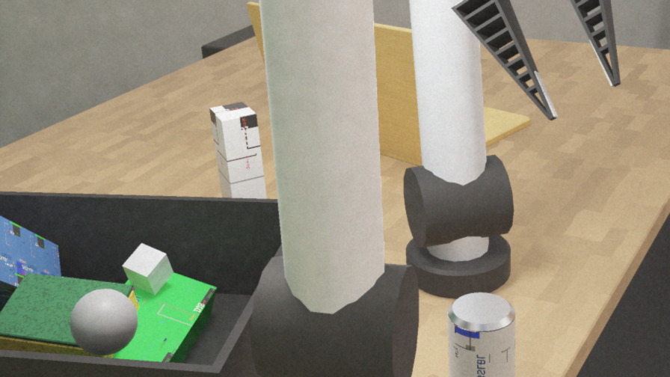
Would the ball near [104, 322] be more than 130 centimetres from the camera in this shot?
no

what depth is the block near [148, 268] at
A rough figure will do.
roughly 87 centimetres

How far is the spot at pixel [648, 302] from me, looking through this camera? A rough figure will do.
roughly 259 centimetres

